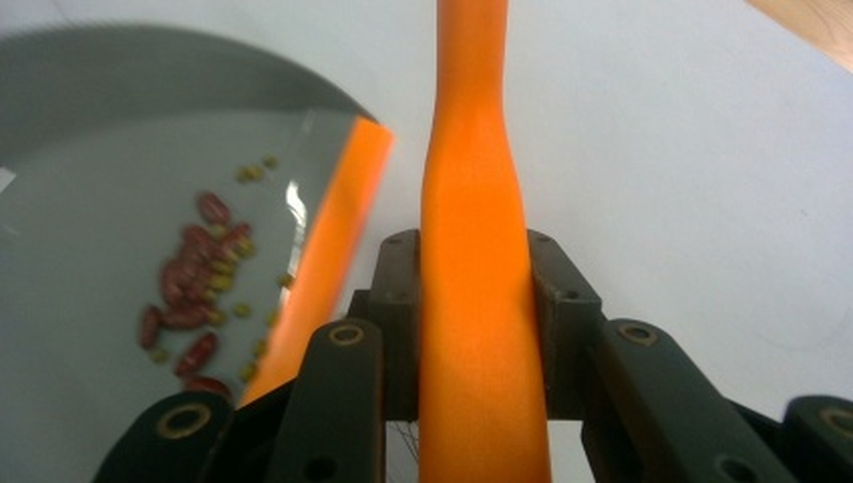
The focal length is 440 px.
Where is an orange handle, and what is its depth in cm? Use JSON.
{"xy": [483, 429], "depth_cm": 7.1}
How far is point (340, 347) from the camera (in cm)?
6.9
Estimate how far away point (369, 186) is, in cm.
17.3
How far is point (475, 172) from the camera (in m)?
0.10
